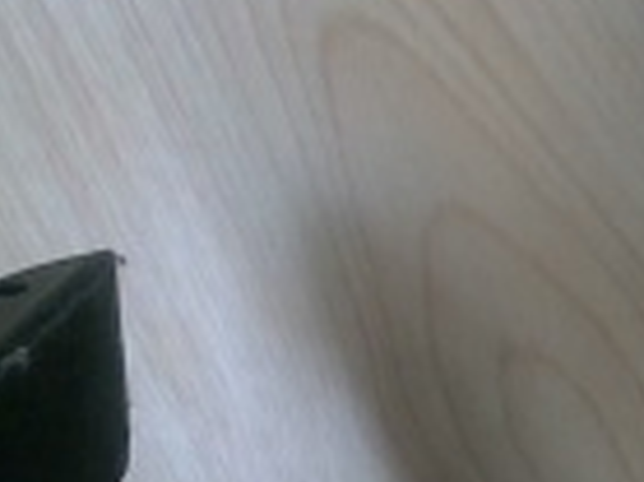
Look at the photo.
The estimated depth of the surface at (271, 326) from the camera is 14.2 centimeters.
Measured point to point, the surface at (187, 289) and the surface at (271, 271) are 1.2 centimeters apart.
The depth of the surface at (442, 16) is 13.7 centimeters.
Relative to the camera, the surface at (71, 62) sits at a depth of 14.5 centimeters.
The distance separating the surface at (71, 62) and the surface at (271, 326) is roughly 4.6 centimeters.
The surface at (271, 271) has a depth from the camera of 14.2 centimeters.
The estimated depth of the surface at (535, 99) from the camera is 13.5 centimeters.
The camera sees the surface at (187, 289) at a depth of 14.4 centimeters.
